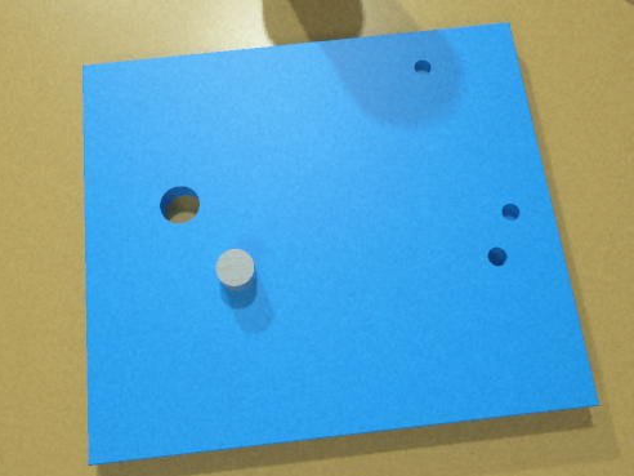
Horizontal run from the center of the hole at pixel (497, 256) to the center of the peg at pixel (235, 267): 10.5 centimeters
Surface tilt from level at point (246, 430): 0°
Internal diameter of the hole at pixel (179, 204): 1.7 centimeters
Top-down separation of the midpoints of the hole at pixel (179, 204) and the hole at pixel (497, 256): 13.2 centimeters
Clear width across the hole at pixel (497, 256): 0.8 centimeters
